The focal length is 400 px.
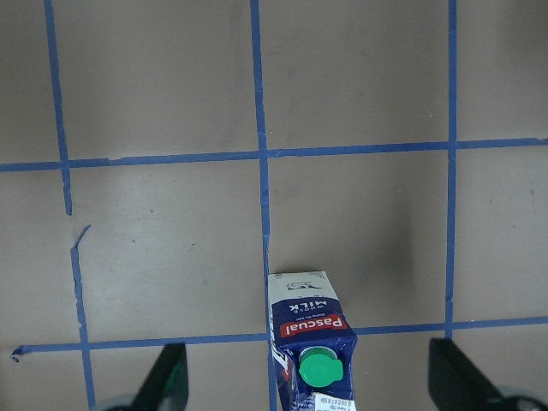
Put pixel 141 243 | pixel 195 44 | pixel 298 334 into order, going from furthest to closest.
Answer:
pixel 141 243, pixel 195 44, pixel 298 334

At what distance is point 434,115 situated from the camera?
1.618ft

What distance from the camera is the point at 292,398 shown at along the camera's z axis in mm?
341

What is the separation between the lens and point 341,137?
494 mm

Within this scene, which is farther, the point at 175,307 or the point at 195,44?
the point at 175,307

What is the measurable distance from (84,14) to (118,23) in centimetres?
4.2

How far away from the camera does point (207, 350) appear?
1.736 ft

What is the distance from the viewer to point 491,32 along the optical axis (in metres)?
0.481

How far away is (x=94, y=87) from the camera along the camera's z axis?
0.480 m

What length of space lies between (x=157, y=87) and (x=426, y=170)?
34.9cm

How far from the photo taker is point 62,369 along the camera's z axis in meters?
0.529

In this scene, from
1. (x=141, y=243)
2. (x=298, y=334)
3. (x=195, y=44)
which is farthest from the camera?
(x=141, y=243)

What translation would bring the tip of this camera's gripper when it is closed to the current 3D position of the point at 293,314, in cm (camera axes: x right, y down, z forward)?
(0.5, 4.6, 21.7)

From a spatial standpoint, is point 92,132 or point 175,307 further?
point 175,307

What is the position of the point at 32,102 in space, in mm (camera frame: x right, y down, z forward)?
(-296, -125, 481)

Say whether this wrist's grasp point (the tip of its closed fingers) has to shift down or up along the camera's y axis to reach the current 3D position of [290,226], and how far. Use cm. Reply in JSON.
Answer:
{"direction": "up", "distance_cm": 3.1}

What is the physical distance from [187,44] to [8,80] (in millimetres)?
221

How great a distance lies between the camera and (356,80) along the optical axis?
0.485 meters

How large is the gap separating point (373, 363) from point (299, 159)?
0.958 ft

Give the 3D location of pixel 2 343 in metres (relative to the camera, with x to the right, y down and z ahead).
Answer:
(-0.362, 0.183, 0.523)

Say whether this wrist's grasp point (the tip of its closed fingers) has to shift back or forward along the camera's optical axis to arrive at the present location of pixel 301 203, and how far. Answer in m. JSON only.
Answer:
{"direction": "forward", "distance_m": 0.345}

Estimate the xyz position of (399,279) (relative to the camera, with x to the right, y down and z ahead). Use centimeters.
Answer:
(16.2, 9.7, 52.2)

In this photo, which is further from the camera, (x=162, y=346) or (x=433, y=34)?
(x=162, y=346)

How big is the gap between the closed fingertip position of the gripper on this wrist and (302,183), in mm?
352

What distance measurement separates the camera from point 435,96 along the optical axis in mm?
490

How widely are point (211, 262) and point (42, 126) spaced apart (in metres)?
0.266

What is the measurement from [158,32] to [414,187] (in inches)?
14.40
